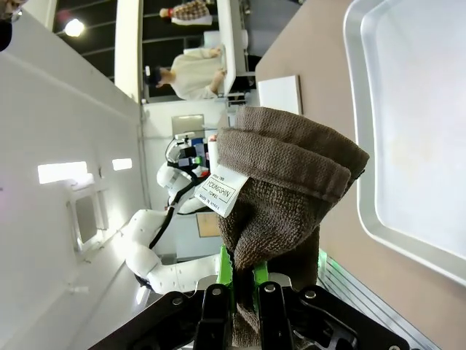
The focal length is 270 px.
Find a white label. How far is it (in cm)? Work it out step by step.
Position in the image: (217, 192)
Edge pixels: (210, 207), (230, 169)
Span in the image = sqrt((230 - 210)^2 + (207 - 169)^2) = 43 px
Actual span: about 2.0 cm
Distance = focal length * actual span / span in the image = 270 * 2.0 / 43 = 12.6 cm
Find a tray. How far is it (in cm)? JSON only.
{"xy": [405, 45], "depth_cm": 25.8}
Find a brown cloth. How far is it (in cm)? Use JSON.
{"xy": [301, 165], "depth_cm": 10.6}
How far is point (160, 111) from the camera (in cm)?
570.4
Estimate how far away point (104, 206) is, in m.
3.419
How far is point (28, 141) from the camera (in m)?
1.830
